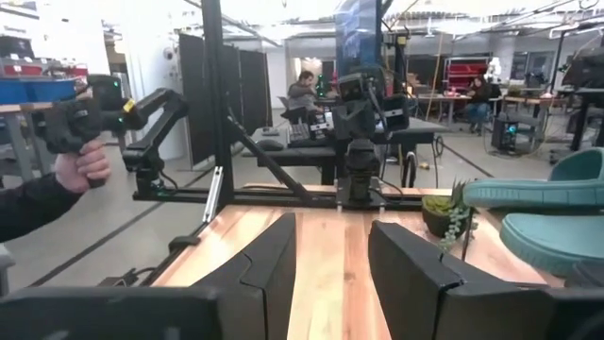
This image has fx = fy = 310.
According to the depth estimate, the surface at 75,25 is 4.18m from the camera.
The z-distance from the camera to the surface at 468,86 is 5.31m.
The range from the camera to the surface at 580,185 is 0.34m.
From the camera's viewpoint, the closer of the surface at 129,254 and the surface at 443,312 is the surface at 443,312.
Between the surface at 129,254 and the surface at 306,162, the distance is 1.74m.
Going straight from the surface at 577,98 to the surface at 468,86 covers 1.54m.
